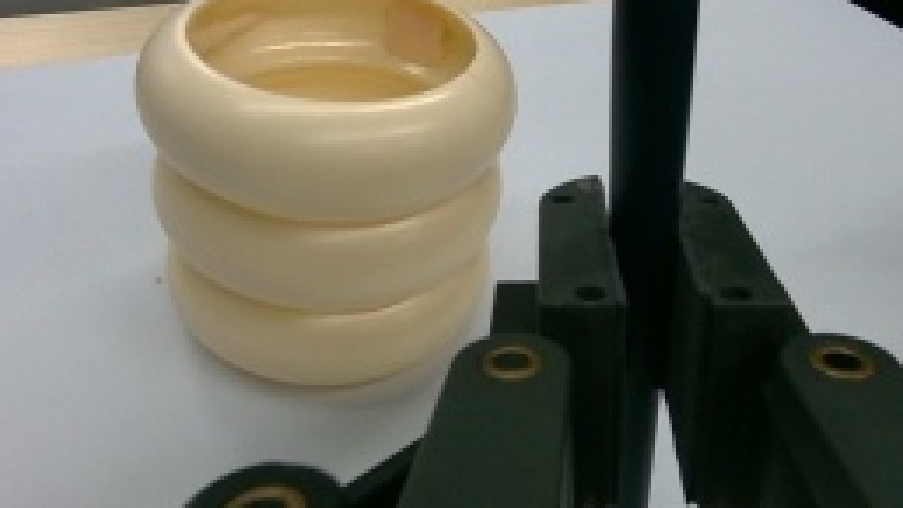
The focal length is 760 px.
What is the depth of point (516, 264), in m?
0.300
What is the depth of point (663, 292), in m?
0.082
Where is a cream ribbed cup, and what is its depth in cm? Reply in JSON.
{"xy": [334, 187], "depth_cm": 18.3}
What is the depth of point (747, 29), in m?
0.550
